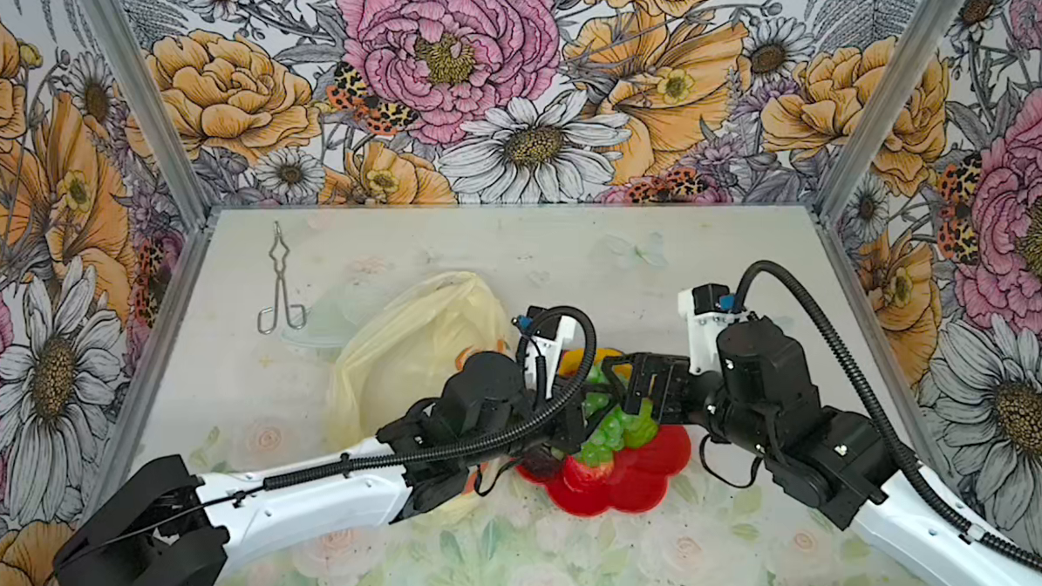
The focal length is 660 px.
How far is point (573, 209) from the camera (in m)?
1.279
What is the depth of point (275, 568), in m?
0.835
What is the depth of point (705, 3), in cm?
97.8
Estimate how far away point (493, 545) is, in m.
0.852
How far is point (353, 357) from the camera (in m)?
0.913
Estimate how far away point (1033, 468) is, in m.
0.818
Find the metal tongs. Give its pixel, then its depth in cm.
(278, 252), 117.9 cm
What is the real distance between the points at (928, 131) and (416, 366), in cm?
86.2
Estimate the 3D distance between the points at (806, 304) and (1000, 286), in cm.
56.1
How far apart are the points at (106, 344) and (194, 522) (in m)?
0.640
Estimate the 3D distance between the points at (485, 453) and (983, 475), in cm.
73.2
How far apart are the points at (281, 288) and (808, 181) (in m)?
0.981
